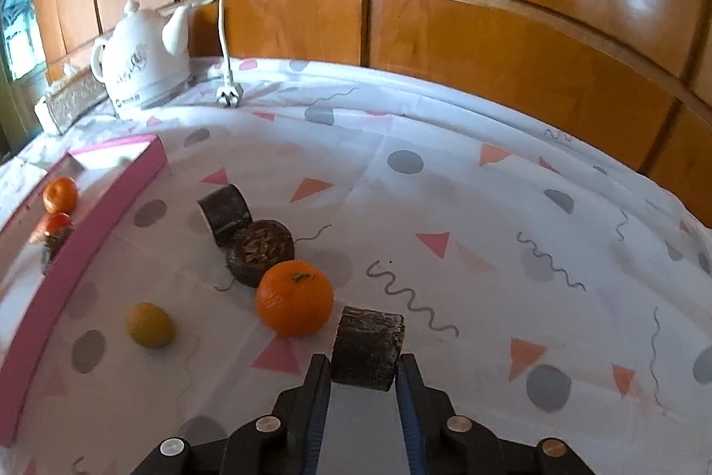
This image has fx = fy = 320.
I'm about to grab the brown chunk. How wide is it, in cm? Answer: 2.5 centimeters
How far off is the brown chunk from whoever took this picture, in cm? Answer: 11.7 centimeters
